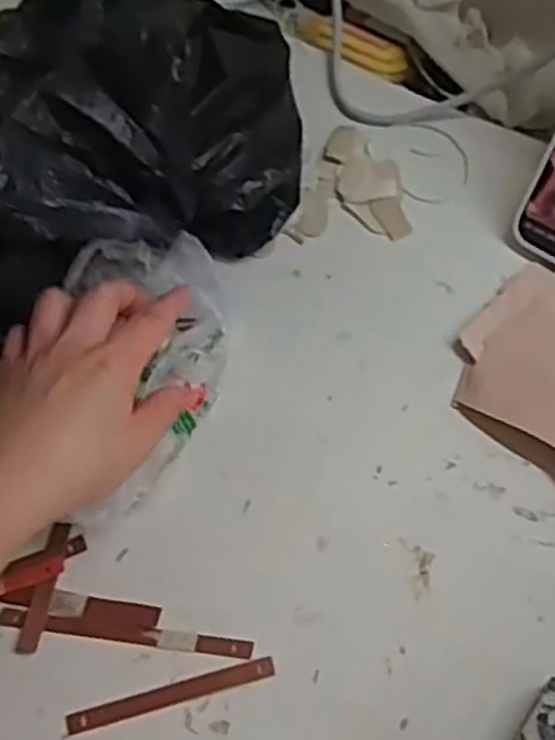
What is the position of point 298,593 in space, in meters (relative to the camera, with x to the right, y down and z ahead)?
(0.011, 0.121, 0.450)

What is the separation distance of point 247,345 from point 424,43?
1.006 ft

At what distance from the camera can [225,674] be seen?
43.0 centimetres

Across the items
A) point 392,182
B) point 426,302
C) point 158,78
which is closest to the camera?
point 158,78

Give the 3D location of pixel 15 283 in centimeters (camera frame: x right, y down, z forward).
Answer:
(-14.0, -4.5, 46.7)

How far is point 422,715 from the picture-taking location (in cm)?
40.8

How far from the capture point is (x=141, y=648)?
0.443 metres

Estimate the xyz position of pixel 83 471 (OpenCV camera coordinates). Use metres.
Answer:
(-0.088, 0.047, 0.388)

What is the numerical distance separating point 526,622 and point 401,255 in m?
0.253

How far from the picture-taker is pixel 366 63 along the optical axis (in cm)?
67.8

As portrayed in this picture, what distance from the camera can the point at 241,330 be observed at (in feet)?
1.751

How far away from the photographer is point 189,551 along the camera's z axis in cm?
46.9

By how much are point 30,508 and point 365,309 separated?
0.846 ft

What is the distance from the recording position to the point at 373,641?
432 mm

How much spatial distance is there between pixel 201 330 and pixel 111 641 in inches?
7.04

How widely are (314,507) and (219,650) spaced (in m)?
0.096

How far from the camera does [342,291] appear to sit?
553mm

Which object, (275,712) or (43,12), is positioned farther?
(43,12)

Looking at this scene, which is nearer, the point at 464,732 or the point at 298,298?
the point at 464,732

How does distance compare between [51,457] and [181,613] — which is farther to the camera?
[181,613]

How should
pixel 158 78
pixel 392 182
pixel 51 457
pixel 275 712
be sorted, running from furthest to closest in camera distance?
pixel 392 182
pixel 158 78
pixel 275 712
pixel 51 457

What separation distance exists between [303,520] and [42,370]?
0.542ft

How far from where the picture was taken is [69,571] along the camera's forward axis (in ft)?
1.539
